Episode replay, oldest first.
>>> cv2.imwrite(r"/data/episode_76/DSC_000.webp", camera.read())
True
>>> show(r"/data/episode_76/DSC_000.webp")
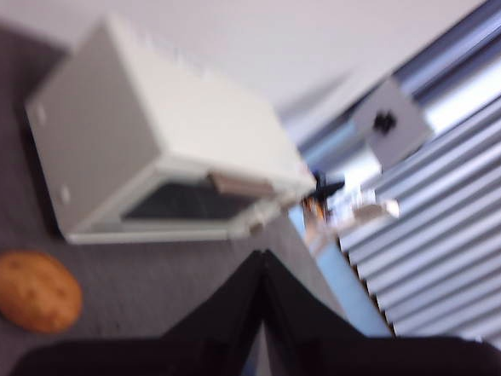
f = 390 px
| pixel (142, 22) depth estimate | 0.758m |
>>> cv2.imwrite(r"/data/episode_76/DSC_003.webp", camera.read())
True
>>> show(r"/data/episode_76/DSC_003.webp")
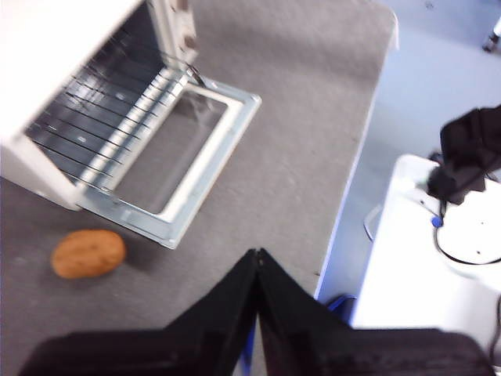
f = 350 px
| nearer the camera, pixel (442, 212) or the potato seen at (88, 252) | the potato seen at (88, 252) |
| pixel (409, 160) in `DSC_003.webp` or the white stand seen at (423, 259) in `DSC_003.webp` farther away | pixel (409, 160) in `DSC_003.webp` |
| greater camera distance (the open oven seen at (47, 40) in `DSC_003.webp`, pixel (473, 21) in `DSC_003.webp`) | pixel (473, 21) in `DSC_003.webp` |
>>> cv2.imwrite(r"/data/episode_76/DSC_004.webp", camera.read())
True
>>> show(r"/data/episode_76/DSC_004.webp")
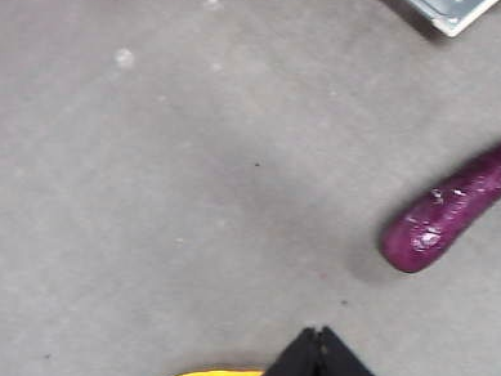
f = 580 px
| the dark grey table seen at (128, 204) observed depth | 0.502m |
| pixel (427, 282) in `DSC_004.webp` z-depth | 0.401m |
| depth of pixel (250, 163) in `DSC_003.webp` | 0.599m |
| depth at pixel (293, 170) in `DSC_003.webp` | 0.592m |
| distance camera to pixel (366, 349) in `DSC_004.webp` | 0.396m |
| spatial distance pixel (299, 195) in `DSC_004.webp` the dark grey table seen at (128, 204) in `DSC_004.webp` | 0.146m |
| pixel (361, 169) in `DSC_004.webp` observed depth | 0.451m |
